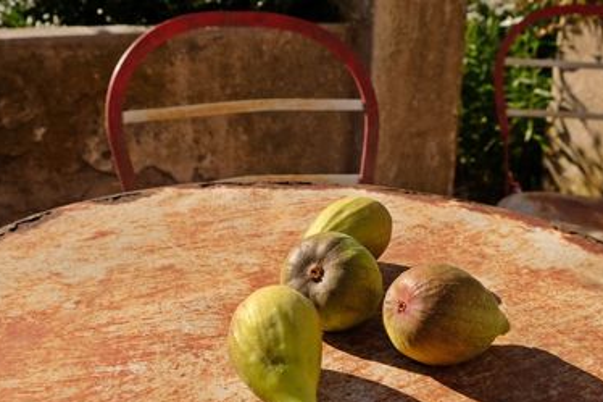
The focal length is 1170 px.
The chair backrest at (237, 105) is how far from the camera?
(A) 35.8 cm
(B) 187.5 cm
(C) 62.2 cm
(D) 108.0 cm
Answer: (B) 187.5 cm
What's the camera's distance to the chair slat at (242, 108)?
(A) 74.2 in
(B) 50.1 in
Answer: (A) 74.2 in
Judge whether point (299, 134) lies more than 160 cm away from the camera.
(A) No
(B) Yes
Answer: (B) Yes
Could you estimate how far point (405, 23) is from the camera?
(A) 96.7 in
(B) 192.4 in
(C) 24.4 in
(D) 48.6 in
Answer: (A) 96.7 in
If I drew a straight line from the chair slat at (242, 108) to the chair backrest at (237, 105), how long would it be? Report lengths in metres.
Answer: 0.012 m.
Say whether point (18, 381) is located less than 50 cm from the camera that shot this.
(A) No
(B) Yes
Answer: (A) No
